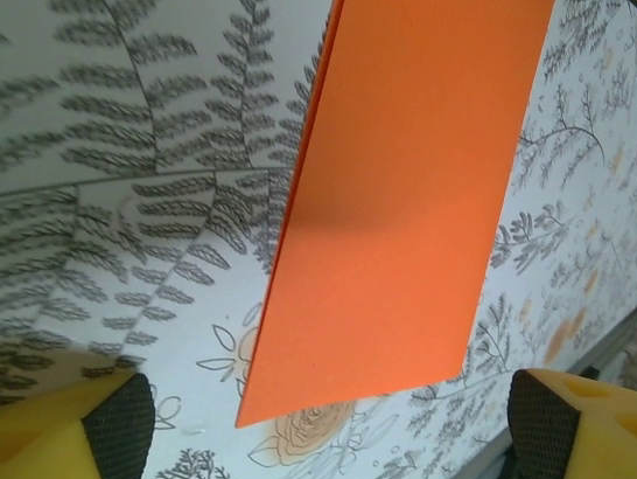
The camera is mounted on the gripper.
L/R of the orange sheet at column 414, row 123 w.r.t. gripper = right
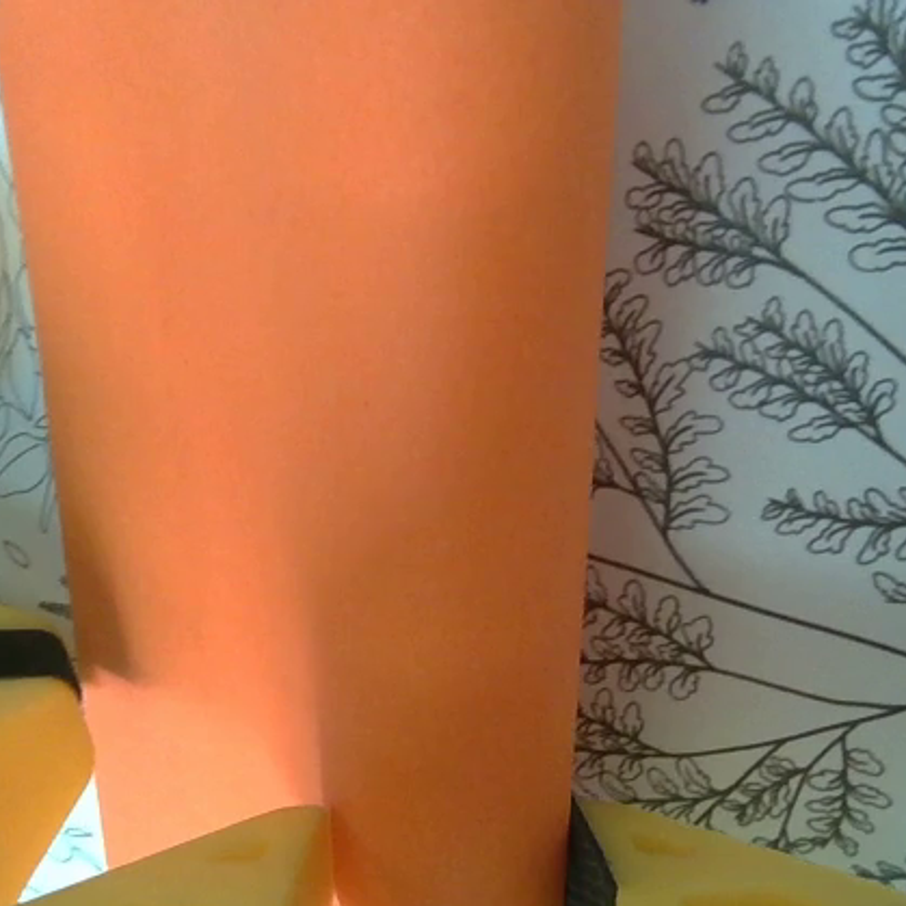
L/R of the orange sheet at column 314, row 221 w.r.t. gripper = left
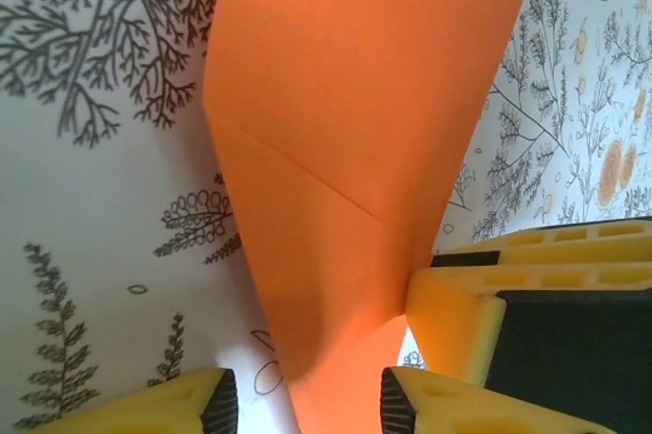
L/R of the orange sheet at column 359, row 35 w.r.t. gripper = right
